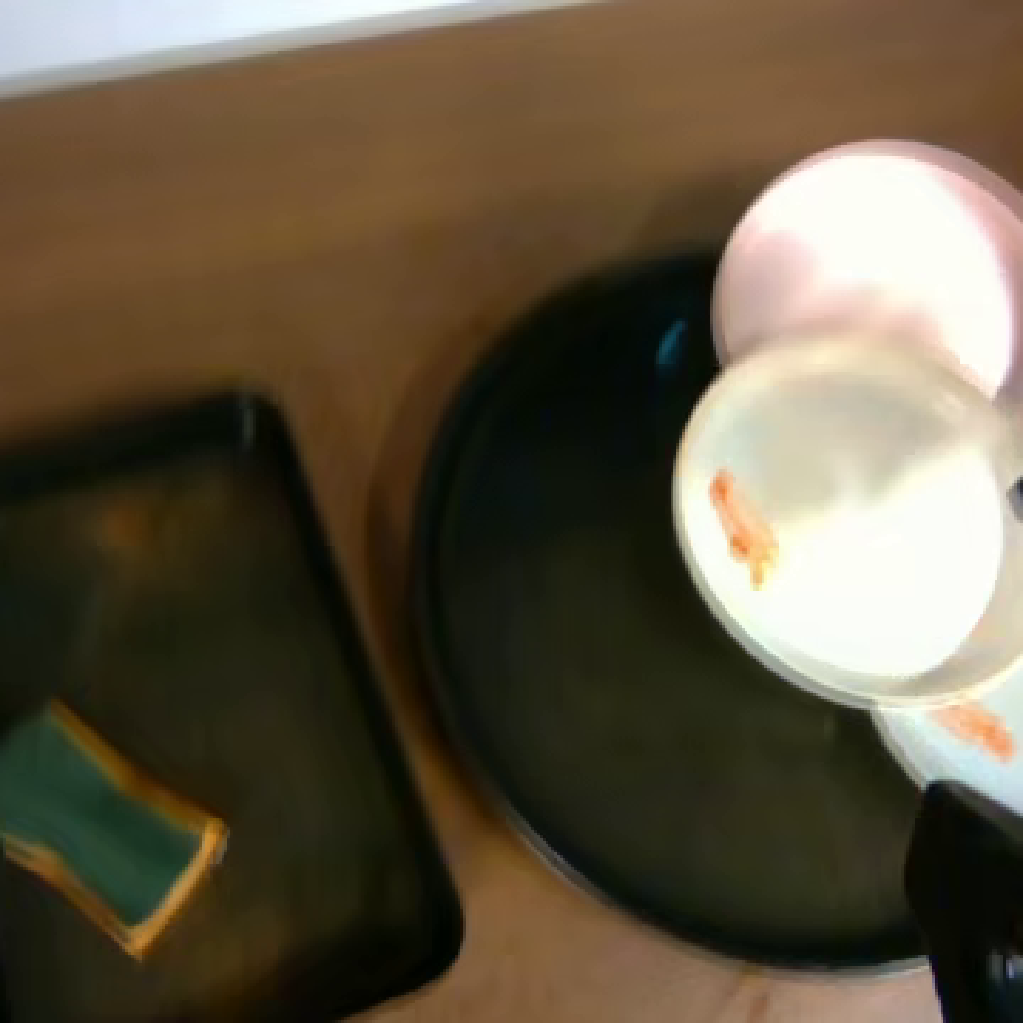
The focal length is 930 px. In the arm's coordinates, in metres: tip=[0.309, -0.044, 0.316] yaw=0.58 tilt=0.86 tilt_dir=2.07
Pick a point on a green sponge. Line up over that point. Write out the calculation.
Green sponge: at (103, 834)
Going straight down, the gripper lands at: (390, 884)
Error right in the image ≈ -0.115 m
Error up in the image ≈ 0.017 m
Image right, in the arm's axes = (cos(yaw), sin(yaw)) = (cos(0.58), sin(0.58)) = (0.836, 0.548)
Image up, in the arm's axes = (-sin(yaw), cos(yaw)) = (-0.548, 0.836)
Move = error right × image right + error up × image up = -0.115 × (0.836, 0.548) + 0.017 × (-0.548, 0.836) = (-0.105, -0.049) m
Target = tip + move = (0.309, -0.044) + (-0.105, -0.049) = (0.204, -0.093) m
Distance to move = √((-0.105)² + (-0.049)²) = 0.116 m
Lined up before the move (within 0.02 m)? 0.116 ≥ 0.02, so no
